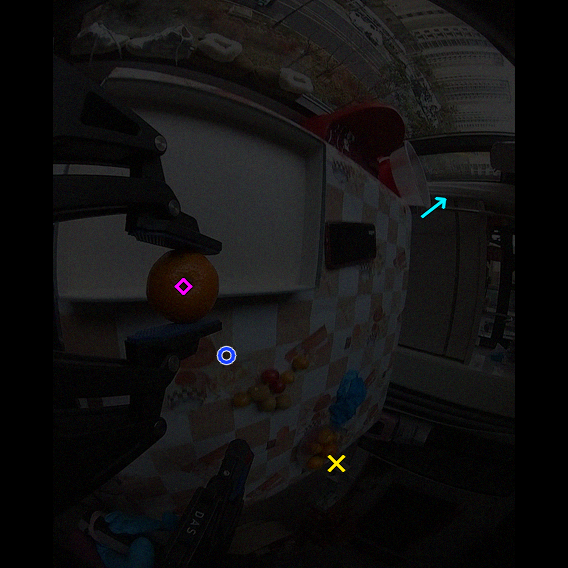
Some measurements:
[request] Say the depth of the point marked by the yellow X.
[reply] 179.2 centimeters
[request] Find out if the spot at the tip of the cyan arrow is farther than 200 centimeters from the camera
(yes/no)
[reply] no
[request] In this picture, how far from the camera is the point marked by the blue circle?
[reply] 25.4 centimeters
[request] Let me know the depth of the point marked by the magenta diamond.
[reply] 9.0 centimeters
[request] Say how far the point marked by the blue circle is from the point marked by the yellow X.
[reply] 257.4 centimeters
